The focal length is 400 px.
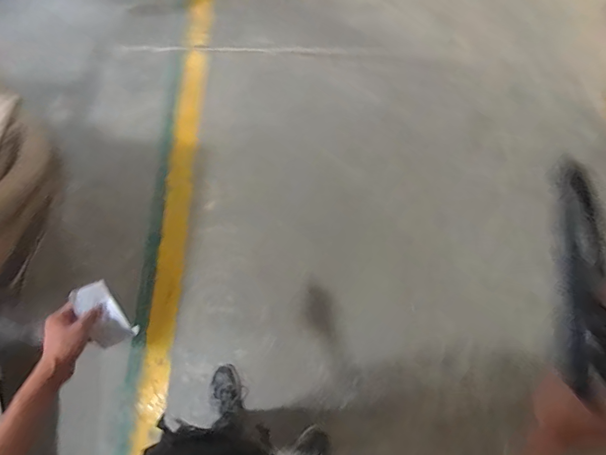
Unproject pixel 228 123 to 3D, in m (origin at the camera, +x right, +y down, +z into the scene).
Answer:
(-0.333, -0.463, 1.791)

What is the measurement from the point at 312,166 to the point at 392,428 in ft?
3.54

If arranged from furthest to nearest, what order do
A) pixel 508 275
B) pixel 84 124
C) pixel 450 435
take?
pixel 84 124 > pixel 508 275 > pixel 450 435

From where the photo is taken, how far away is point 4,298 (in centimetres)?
161.8

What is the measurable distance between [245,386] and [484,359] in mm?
880

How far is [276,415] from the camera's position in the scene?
1404 mm

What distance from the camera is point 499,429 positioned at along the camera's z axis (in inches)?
54.84

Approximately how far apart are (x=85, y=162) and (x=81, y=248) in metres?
0.37

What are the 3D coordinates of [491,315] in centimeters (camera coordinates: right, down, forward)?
(71.6, 33.3, 152.4)

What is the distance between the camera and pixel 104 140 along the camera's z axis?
1765 millimetres

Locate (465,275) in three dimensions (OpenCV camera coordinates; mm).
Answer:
(651, 190, 1606)

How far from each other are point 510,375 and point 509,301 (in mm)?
275

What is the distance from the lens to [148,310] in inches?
63.12

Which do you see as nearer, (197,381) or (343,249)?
(197,381)

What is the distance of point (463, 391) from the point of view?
4.762 ft

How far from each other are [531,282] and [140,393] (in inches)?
61.40

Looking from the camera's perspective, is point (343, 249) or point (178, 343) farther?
point (343, 249)

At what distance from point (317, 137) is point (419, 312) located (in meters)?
0.91

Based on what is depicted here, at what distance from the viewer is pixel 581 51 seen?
2.15 meters

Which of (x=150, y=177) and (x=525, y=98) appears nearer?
(x=150, y=177)

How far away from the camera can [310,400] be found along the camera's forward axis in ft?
4.71

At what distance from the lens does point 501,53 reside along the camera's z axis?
227.0cm

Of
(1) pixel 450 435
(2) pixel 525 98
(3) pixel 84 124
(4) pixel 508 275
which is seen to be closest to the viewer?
(1) pixel 450 435
